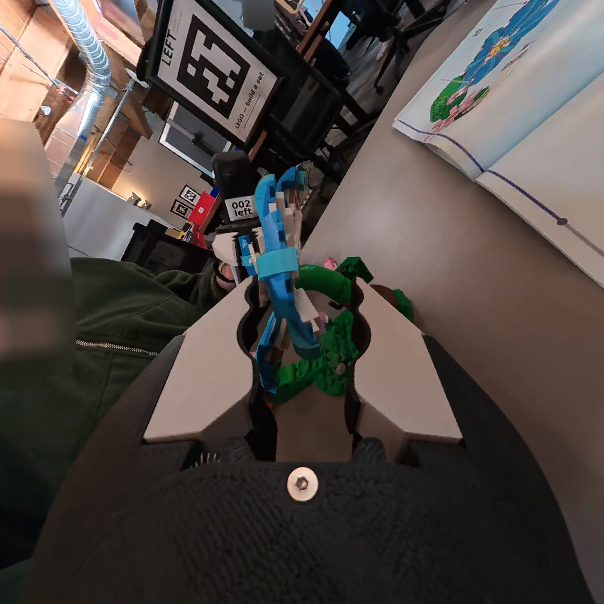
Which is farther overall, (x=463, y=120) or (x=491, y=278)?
(x=463, y=120)

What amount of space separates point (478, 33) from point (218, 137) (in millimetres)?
1403

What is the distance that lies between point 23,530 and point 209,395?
302mm

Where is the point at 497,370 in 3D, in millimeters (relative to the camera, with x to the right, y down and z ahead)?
(86, 30, 114)

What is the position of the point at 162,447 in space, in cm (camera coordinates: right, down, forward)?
(-3.2, 3.4, 6.1)

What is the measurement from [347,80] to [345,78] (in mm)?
38

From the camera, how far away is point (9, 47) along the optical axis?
10.377 feet

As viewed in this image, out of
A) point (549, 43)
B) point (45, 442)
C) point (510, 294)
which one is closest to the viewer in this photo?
point (510, 294)

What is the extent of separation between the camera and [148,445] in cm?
6.1

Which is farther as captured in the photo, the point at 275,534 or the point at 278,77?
the point at 278,77

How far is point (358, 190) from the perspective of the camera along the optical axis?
1.000 ft

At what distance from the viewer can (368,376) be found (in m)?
0.08

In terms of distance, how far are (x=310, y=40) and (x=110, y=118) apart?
472.8 cm

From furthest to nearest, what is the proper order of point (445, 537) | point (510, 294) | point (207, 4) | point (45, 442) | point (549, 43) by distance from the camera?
point (207, 4)
point (45, 442)
point (549, 43)
point (510, 294)
point (445, 537)

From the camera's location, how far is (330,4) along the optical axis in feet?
5.80

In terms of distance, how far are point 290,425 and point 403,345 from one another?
0.520ft

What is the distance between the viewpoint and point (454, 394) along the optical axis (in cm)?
7.1

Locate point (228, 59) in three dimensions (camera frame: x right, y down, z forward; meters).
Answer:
(-0.184, -0.608, 0.664)

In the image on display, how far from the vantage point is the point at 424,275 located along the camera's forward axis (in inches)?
6.73

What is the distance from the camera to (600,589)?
7.1cm

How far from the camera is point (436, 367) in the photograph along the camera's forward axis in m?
0.08

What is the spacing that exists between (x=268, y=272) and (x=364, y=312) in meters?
0.05

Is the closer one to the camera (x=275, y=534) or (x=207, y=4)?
(x=275, y=534)
